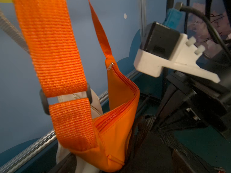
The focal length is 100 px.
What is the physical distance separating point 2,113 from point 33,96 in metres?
0.09

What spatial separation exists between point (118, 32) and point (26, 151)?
2.190 feet

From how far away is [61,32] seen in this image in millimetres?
64

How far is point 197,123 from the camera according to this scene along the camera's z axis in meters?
0.12

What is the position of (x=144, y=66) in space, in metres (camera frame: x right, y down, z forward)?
(0.033, -0.020, 0.113)

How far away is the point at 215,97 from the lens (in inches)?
3.85

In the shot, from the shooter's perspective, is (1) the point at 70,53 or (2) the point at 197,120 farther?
(2) the point at 197,120

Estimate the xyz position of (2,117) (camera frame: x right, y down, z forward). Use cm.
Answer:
(-36.5, 9.4, 35.5)

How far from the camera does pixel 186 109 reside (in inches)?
5.01

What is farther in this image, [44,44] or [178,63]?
[178,63]

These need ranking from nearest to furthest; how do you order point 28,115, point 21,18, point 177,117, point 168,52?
point 21,18 < point 168,52 < point 177,117 < point 28,115

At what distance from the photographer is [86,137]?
0.07m

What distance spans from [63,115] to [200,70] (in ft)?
0.45

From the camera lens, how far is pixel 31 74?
386 mm

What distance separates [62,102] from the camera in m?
0.07

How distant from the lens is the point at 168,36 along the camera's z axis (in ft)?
0.32
